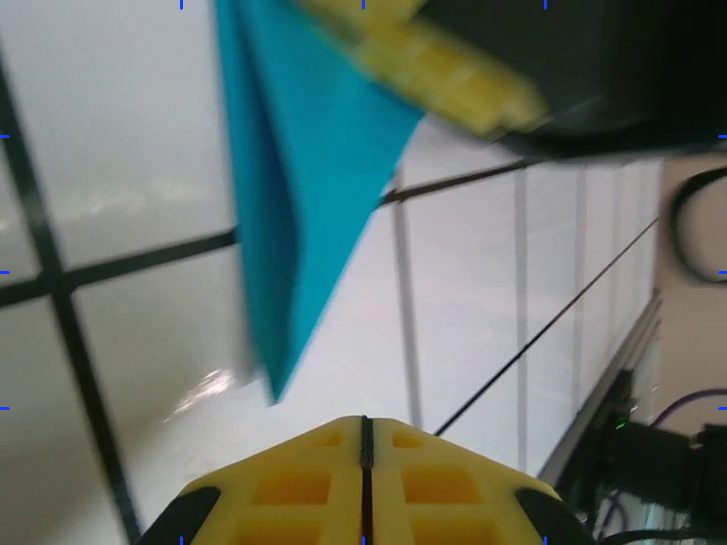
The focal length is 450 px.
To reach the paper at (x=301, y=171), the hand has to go left.
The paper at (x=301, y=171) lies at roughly 114 millimetres from the camera.
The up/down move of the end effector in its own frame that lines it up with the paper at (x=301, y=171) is 45 millimetres up.
